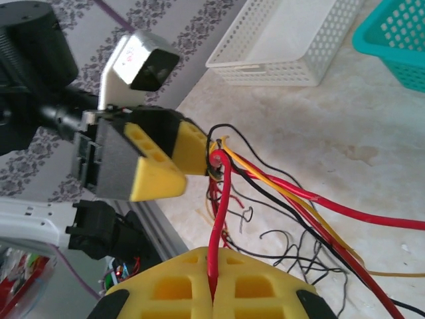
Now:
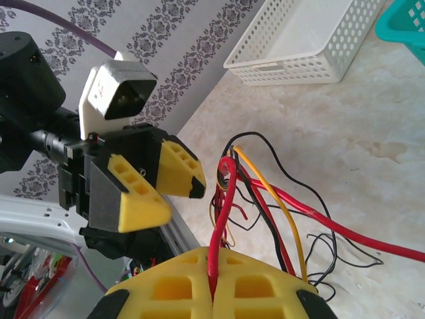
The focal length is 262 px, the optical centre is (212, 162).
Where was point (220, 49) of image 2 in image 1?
[201, 46]
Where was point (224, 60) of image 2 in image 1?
[206, 59]
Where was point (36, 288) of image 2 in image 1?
[10, 289]
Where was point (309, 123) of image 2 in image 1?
[289, 125]
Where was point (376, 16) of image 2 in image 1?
[351, 24]
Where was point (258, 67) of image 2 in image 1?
[241, 68]
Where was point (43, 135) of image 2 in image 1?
moved
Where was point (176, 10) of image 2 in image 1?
[157, 5]
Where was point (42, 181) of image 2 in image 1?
[16, 180]
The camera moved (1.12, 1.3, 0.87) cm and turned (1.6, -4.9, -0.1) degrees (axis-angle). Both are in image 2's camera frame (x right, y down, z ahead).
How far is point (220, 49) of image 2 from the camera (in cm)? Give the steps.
Match in image 1: (201, 46)
Lens distortion: small
With the camera's turn undone = (201, 46) rotated by (-1.6, 4.9, 0.1) degrees = (224, 55)
Disparity in y = 55 - 49 = 6 px, too small to triangulate
Estimated depth ≈ 78.3 cm
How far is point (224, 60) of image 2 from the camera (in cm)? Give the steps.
Match in image 1: (206, 59)
Lens distortion: small
With the camera's turn undone = (206, 59) rotated by (-1.6, 4.9, 0.1) degrees = (229, 67)
Disparity in y = 67 - 60 = 7 px, too small to triangulate
Estimated depth ≈ 80.1 cm
